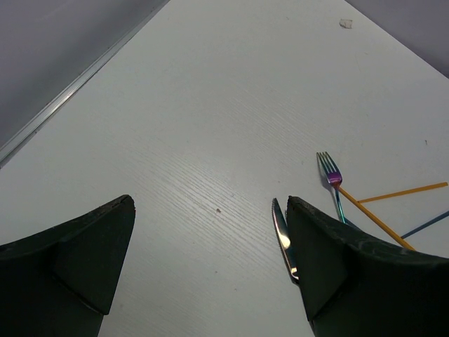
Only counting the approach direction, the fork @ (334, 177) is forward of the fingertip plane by 17.4 cm.
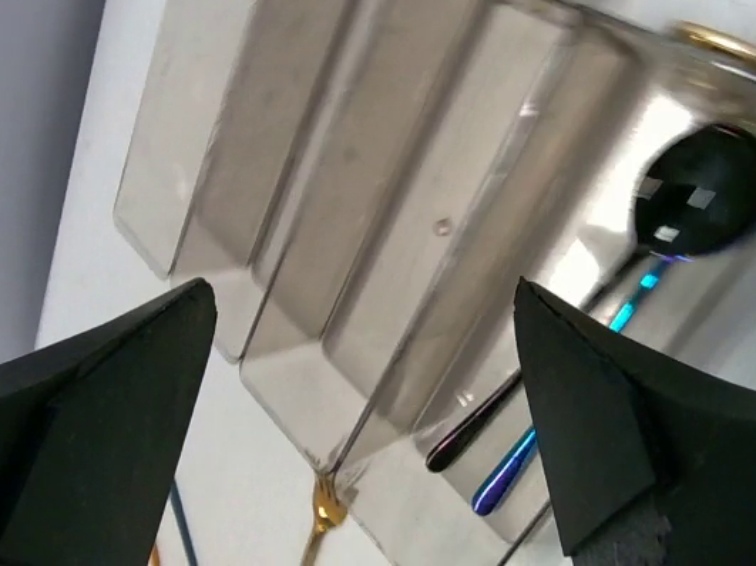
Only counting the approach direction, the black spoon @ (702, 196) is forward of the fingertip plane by 5.0 cm.
